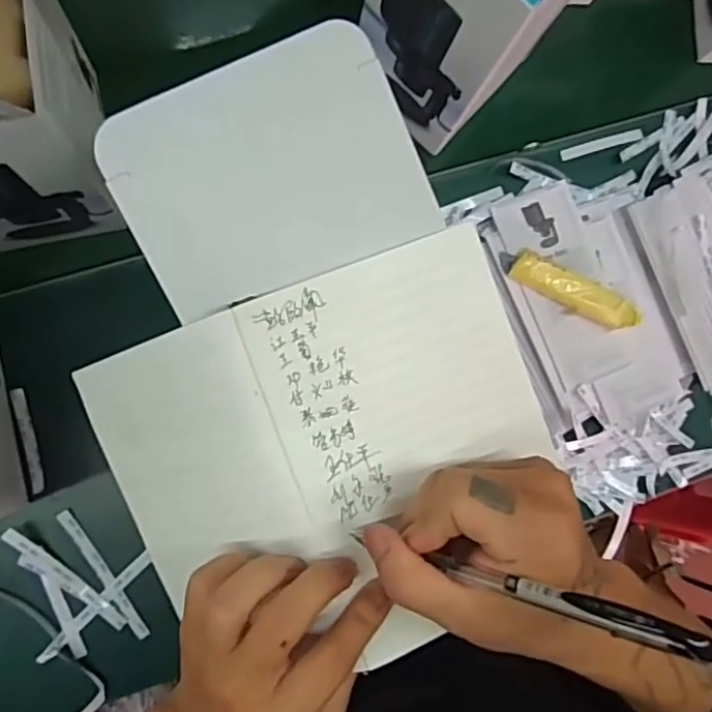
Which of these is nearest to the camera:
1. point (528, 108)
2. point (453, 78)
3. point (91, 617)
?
point (453, 78)

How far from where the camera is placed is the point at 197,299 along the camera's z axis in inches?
12.22

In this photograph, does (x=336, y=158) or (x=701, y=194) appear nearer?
(x=336, y=158)

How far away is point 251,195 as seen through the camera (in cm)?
31.2

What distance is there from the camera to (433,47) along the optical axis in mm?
459

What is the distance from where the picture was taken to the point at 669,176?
59.4 cm

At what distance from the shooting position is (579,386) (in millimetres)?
569

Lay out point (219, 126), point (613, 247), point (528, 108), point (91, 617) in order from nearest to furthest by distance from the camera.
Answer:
1. point (219, 126)
2. point (91, 617)
3. point (613, 247)
4. point (528, 108)

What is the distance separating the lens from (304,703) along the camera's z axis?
0.280 metres

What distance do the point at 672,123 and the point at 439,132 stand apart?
249 mm

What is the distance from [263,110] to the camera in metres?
0.303

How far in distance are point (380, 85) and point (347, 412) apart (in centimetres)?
16.4

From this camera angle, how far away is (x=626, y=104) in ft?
2.512

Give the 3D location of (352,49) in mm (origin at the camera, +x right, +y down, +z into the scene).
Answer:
(-2, -152, 303)

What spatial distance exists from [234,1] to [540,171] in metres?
1.291

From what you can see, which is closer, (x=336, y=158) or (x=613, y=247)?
(x=336, y=158)

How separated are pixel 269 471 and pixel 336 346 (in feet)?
0.231

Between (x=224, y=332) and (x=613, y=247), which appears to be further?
(x=613, y=247)

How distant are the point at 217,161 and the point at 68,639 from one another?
1.393 feet

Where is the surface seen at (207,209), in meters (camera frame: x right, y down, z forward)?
(-0.074, -0.073, 0.306)

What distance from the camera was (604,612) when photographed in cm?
22.5

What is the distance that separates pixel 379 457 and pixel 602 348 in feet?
1.137

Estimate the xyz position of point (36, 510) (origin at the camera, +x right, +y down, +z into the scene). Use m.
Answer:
(-0.271, 0.129, 0.530)
